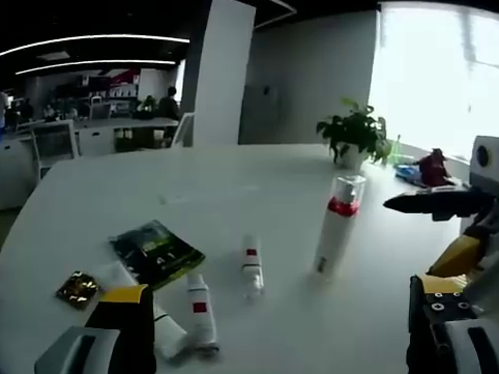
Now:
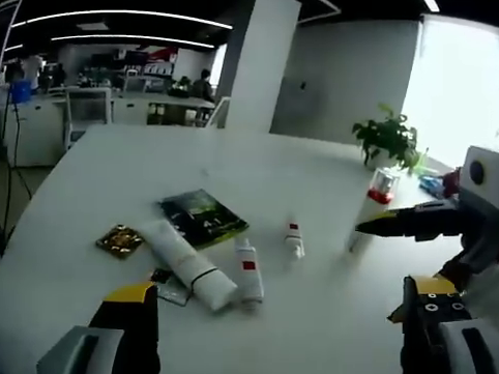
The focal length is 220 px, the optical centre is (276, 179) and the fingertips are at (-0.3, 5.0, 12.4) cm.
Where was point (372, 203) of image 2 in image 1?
[333, 217]
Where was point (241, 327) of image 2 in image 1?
out of view
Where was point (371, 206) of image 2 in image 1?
[331, 222]
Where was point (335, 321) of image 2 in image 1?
[304, 357]
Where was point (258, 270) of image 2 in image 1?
[210, 312]
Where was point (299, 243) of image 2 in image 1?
[258, 272]
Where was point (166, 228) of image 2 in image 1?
[119, 271]
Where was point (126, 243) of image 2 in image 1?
[83, 292]
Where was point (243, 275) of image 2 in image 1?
[194, 319]
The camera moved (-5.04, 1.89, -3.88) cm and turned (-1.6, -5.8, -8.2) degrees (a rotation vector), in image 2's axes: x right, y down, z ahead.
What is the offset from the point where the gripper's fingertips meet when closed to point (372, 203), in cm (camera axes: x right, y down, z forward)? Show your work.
In image 1: (333, 217)
Lens distortion: too large to triangulate
Depth by eye ≈ 31.5 cm
Right of the camera ≈ 14.7 cm
Down from the camera ≈ 3.7 cm
Offset = (right, down, depth) − fingertips = (14.7, 3.7, 31.5) − (-0.3, 5.0, 12.4) = (15.0, -1.3, 19.1) cm
Is that point where the fingertips would close? no
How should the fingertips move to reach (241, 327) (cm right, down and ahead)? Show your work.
In image 1: out of view, so can't triangulate
Depth by eye ≈ 19.7 cm
Right of the camera ≈ -3.8 cm
Down from the camera ≈ 16.2 cm
Offset = (right, down, depth) − fingertips = (-3.8, 16.2, 19.7) − (-0.3, 5.0, 12.4) = (-3.5, 11.2, 7.3) cm
Is that point where the fingertips would close? no
